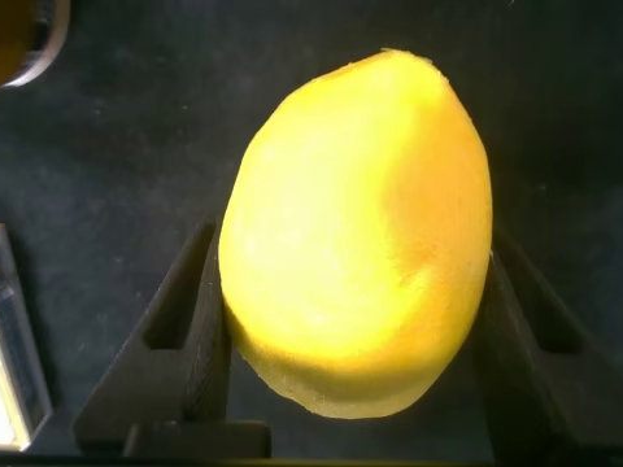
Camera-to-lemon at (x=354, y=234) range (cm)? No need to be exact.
Roughly 8 cm
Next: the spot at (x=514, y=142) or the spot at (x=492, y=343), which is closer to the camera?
The spot at (x=492, y=343)
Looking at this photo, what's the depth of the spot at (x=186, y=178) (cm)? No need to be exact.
Roughly 14 cm
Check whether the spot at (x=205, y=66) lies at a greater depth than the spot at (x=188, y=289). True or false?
True
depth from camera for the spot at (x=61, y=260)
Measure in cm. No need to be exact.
Roughly 16 cm
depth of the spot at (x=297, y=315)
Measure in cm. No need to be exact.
Roughly 9 cm
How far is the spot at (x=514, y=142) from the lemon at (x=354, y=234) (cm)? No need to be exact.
Roughly 8 cm
